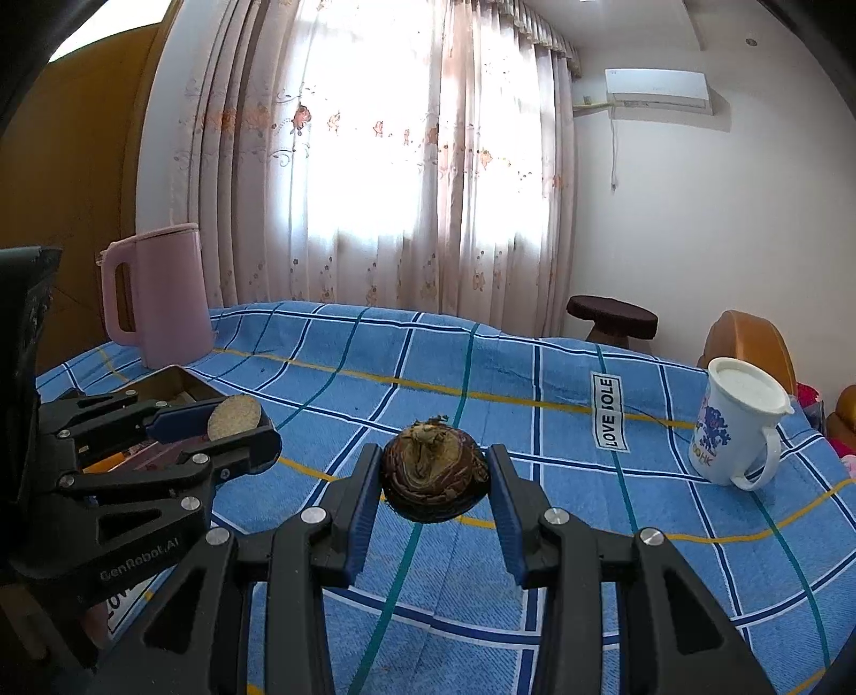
**Question:** Suppose the camera were aimed squarely at the dark brown fruit at column 432, row 469. Which way, right or left, should it pan to center the pink jug?
**Answer:** left

**Question:** Suppose a hand passes sideways just in front of the lens, blocking the pink jug earlier than the dark brown fruit at column 432, row 469. From which side, right or left, did it enter?
**Answer:** left

**Question:** Discarding the one that sits lower in the picture, which of the pink jug or the dark brown fruit at column 432, row 469 is kept?
**Answer:** the pink jug

